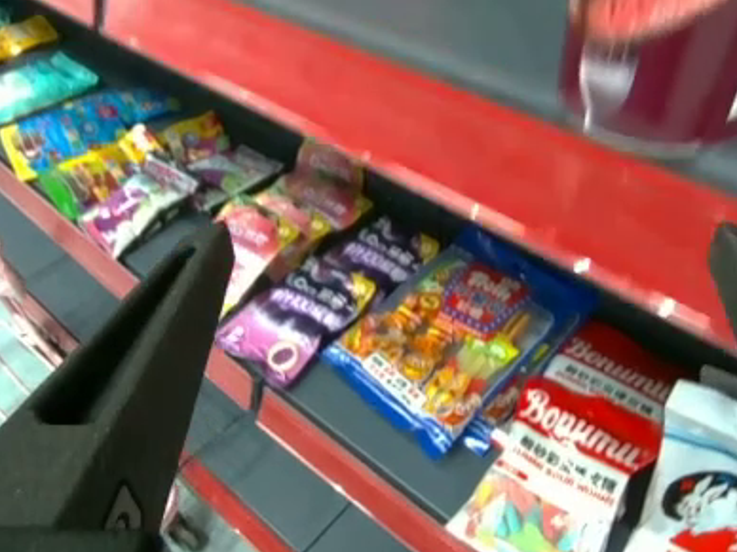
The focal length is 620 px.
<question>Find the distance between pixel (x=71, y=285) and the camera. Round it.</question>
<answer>Approximately 1.36m</answer>
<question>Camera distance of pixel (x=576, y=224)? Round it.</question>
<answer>Approximately 0.20m</answer>
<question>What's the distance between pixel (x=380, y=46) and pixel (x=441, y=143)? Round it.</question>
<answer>Approximately 0.05m</answer>
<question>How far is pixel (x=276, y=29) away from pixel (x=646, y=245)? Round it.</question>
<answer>Approximately 0.18m</answer>
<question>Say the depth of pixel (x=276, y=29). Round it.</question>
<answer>Approximately 0.28m</answer>
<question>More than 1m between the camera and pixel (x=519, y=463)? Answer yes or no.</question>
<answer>No</answer>
